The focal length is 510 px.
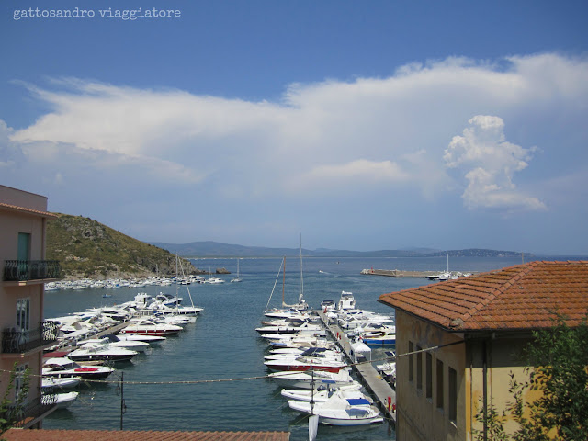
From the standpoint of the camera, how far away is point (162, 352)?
4891 centimetres

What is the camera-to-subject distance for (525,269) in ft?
39.4

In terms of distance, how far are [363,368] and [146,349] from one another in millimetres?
23161

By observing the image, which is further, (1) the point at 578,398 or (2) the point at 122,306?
(2) the point at 122,306

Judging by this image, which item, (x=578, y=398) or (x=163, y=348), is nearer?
(x=578, y=398)

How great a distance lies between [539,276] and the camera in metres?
11.8

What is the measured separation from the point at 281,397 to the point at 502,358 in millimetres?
25222

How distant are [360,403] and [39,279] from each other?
1747cm

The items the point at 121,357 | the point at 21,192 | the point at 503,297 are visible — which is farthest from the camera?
the point at 121,357

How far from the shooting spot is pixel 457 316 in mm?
10336

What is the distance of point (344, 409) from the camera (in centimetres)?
2780

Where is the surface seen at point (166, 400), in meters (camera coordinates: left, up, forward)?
(8.33, -11.76, 33.25)

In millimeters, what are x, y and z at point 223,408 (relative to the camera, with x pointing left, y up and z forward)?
(4343, -11609, 31375)

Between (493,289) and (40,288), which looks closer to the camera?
(493,289)

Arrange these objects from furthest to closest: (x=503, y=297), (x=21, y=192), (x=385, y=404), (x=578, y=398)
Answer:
(x=385, y=404) → (x=21, y=192) → (x=503, y=297) → (x=578, y=398)

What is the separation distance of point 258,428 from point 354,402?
544cm

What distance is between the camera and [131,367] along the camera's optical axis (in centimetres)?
4247

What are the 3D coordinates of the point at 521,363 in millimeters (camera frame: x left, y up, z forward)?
(-4478, -2814, 10000)

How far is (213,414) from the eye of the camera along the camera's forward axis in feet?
99.1

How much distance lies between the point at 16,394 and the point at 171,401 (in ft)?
47.6

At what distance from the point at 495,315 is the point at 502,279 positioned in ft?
7.16

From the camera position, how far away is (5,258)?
64.7 ft

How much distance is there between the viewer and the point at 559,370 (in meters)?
7.38
